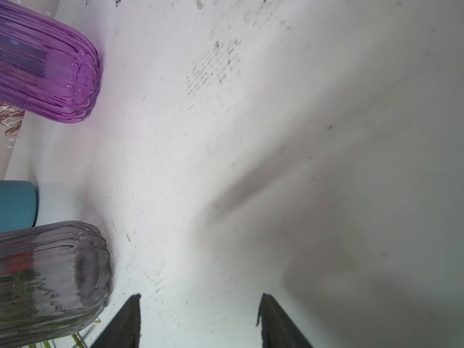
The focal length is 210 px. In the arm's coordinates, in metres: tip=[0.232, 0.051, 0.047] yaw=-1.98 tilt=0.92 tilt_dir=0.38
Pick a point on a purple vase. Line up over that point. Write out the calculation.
Purple vase: at (6, 51)
Where the gripper would land: (240, 286)
Offset right in the picture ≈ -0.204 m
Offset up in the picture ≈ 0.189 m
Picture right, in the arm's axes = (cos(yaw), sin(yaw)) = (cos(-1.98), sin(-1.98)) = (-0.398, -0.917)
Picture up, in the arm's axes = (-sin(yaw), cos(yaw)) = (0.917, -0.398)
Move = offset right × picture right + offset up × picture up = -0.204 × (-0.398, -0.917) + 0.189 × (0.917, -0.398) = (0.255, 0.112) m
Target = tip + move = (0.232, 0.051) + (0.255, 0.112) = (0.487, 0.163) m
Length of the move = √(0.255² + 0.112²) = 0.279 m
Lined up before moving (within 0.02 m)? 0.279 ≥ 0.02, so no
